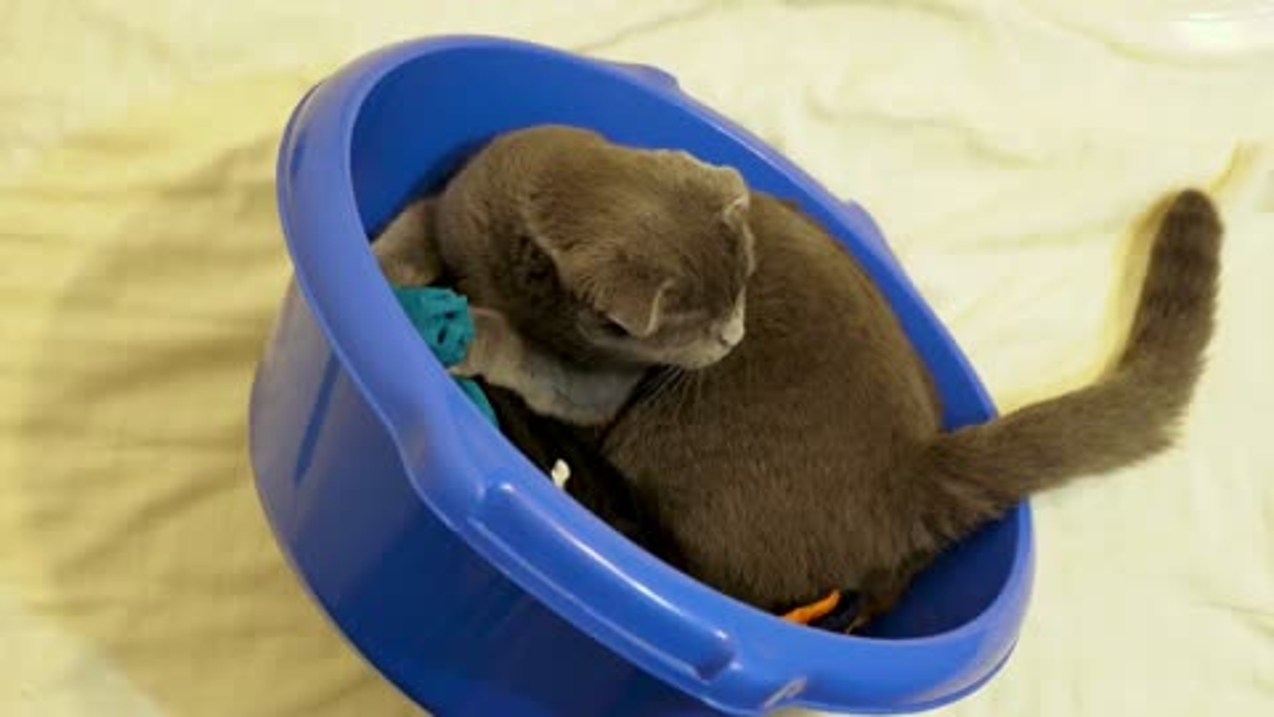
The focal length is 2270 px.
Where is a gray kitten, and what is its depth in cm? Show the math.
Location: (797, 383)
Endpoints: (383, 256), (1163, 447)
Span in pixels = sqrt((1163 - 383)^2 + (447 - 256)^2) = 803 px
Physical span ≈ 36.0 cm
Depth = focal length * physical span / span in pixels = 2270 * 36.0 / 803 = 101.8 cm
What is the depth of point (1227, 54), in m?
1.332
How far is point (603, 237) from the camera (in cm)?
95.3
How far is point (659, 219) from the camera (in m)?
0.961
